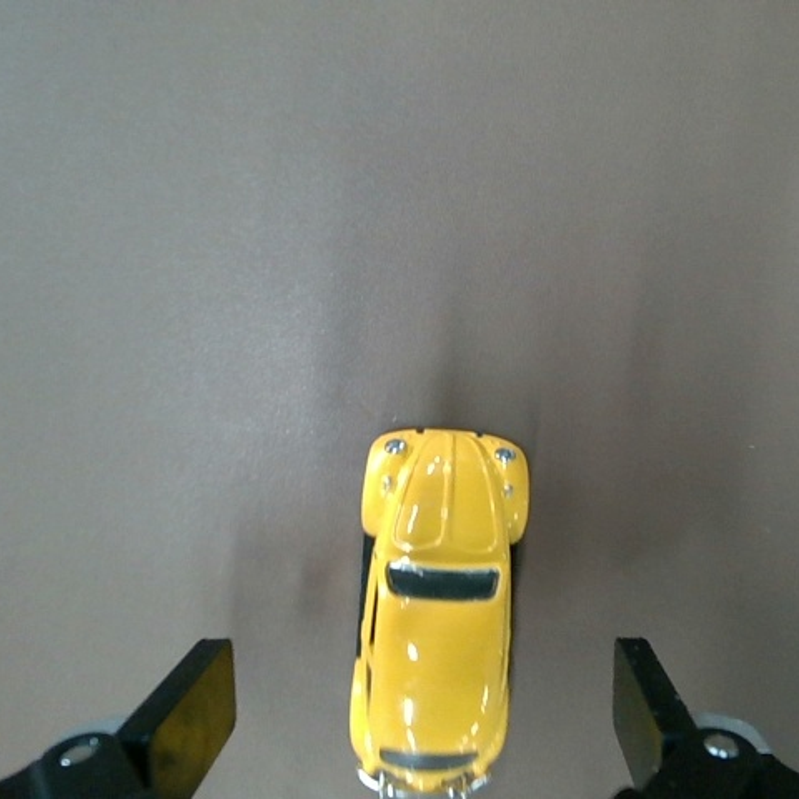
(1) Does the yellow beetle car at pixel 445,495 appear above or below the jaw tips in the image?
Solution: above
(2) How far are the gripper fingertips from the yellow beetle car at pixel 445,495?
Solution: 0.040 m
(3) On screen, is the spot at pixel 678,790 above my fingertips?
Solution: no
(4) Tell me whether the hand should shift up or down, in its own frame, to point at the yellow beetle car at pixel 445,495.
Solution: up
